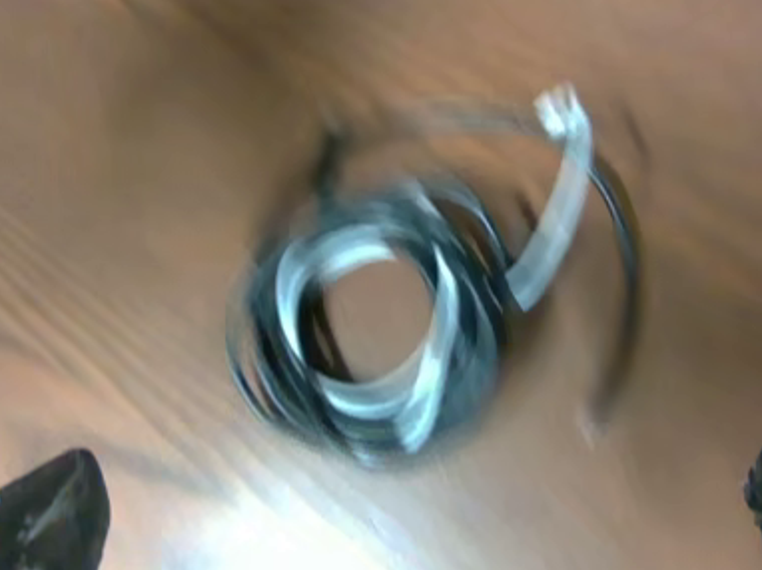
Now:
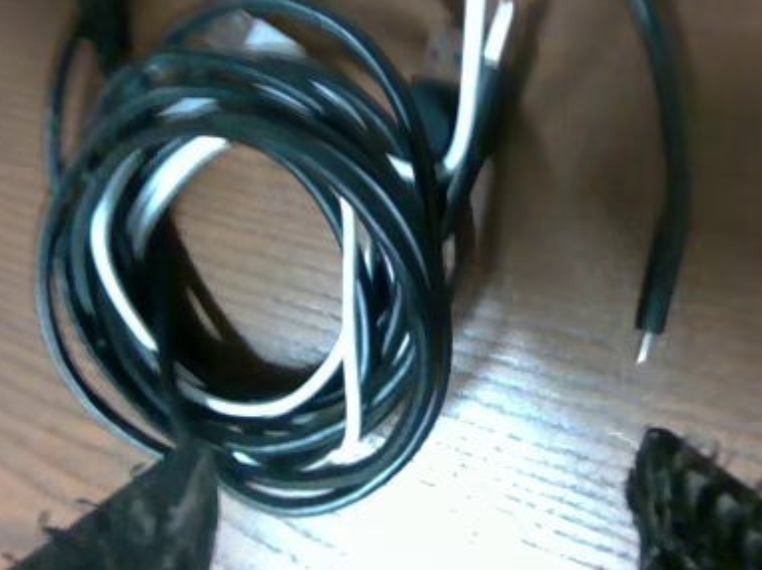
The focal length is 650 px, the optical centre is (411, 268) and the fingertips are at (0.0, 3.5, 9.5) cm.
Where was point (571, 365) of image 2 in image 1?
[541, 439]
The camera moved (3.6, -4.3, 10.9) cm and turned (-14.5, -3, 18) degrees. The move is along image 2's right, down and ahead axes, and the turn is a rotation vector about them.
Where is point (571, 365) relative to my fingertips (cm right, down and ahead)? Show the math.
Same point in image 1: (541, 439)
Lens distortion: small
With the camera's turn undone = (541, 439) rotated by (14.5, 3, -18) degrees = (593, 222)
Shift in y = 222 - 365 = -143 px
Pixels from centre = 222 - 268 = -46 px
Depth = (focal length * move down - pixels from centre * move ahead) / shift = (650 * (-4.3) - (-46) * 10.9) / (-143) = (-2795 - (-501.4)) / (-143) = -2293.6 / (-143) = 16.0 cm
Right of the camera = (x - centre x) * depth / focal length = (571 - 411) * 16.0 / 650 = 3.9 cm
Down from the camera = (y - centre y) * depth / focal length = (365 - 268) * 16.0 / 650 = 2.4 cm
From the fingertips = (right, down, depth) - fingertips = (3.9, 2.4, 16.0) - (0.0, 3.5, 9.5) = (3.9, -1.1, 6.5) cm
Between the fingers? no
